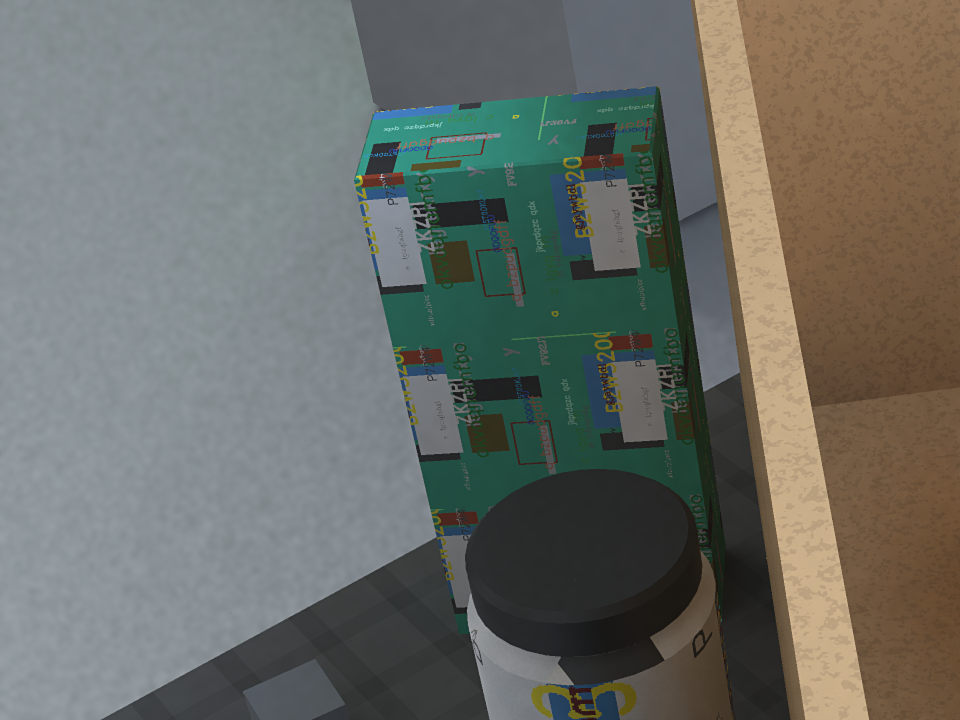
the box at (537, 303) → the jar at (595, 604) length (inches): 5.2
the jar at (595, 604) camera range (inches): 23.2
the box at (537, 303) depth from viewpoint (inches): 27.5
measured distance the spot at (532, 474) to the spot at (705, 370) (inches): 61.0
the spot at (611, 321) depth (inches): 27.5
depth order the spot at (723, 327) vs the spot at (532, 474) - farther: spot at (723, 327)
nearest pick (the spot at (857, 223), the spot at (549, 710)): spot at (549, 710)
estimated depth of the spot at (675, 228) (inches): 27.9
